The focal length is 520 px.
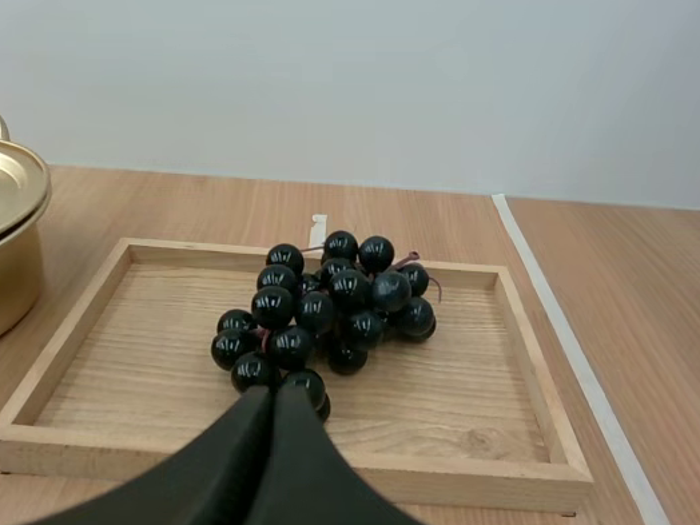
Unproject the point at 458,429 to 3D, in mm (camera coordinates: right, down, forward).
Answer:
(54, 83, 257)

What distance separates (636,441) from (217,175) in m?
0.385

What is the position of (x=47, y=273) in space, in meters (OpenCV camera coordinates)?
(-0.205, 0.007, 0.342)

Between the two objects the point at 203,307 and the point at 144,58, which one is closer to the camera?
the point at 203,307

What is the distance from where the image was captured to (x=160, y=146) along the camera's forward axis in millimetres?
463

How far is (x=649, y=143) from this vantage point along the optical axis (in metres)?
0.458

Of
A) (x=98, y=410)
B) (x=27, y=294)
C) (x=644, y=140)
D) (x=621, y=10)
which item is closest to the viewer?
(x=98, y=410)

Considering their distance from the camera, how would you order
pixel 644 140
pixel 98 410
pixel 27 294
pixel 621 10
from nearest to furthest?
pixel 98 410, pixel 27 294, pixel 621 10, pixel 644 140

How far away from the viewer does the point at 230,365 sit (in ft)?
0.800

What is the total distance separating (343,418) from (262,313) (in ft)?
0.223

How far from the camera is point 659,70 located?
1.381 ft

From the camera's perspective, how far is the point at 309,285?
28.2 centimetres

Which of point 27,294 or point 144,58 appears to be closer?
point 27,294

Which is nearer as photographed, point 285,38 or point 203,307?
point 203,307

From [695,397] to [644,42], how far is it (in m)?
0.274

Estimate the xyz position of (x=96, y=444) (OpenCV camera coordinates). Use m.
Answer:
(-0.108, 0.077, 0.215)

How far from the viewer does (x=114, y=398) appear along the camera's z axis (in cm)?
25.4

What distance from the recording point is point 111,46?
1.350ft

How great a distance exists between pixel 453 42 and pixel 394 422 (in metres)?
0.301

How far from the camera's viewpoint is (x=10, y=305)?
0.287 metres

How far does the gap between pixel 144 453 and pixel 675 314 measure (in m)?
0.348

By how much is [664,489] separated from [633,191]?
31.7 cm

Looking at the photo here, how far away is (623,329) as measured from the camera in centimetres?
34.4
